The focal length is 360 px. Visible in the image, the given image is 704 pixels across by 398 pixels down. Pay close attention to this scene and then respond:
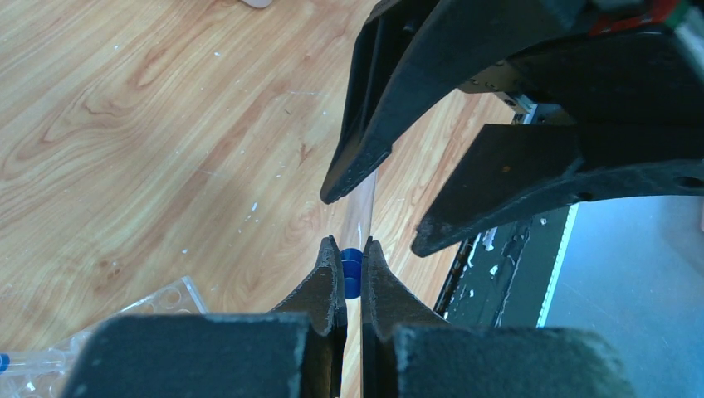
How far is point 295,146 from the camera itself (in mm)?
364

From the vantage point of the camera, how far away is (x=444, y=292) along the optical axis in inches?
15.39

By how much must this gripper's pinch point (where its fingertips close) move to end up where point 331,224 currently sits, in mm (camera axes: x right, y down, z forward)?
(-25, 4, 209)

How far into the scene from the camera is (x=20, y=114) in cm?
28.0

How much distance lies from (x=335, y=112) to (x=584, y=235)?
383mm

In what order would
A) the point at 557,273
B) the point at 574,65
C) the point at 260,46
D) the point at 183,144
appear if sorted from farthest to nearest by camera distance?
the point at 557,273 > the point at 260,46 > the point at 183,144 > the point at 574,65

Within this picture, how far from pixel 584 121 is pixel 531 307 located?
0.358 m

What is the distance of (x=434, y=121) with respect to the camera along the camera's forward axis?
0.440m

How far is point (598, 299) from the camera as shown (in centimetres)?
47.6

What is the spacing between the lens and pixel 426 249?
180mm

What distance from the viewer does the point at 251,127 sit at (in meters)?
0.351

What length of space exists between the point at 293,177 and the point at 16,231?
21.5 centimetres

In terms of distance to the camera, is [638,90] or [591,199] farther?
[591,199]

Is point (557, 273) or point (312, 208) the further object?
point (557, 273)

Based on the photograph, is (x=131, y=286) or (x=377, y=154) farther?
(x=131, y=286)

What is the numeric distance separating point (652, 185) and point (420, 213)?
290 mm

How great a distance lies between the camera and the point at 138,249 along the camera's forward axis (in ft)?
0.952

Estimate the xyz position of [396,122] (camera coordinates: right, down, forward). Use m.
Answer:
(0.013, -0.027, 0.121)

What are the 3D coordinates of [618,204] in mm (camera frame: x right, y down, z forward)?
(396, 3, 541)

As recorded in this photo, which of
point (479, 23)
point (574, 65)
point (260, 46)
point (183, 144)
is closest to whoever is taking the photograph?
point (479, 23)

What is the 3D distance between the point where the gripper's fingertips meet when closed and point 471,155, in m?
0.076

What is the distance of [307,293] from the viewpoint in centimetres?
8.7

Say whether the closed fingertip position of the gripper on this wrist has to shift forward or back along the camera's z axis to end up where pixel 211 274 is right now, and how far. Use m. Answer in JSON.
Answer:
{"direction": "forward", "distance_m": 0.157}

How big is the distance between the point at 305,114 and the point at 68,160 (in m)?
0.208

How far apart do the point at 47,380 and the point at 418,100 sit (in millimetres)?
314

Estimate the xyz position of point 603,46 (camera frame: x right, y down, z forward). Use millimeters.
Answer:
(62, -40, 90)

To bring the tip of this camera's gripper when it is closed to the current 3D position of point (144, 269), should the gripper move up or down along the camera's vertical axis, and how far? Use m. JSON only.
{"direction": "down", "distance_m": 0.037}
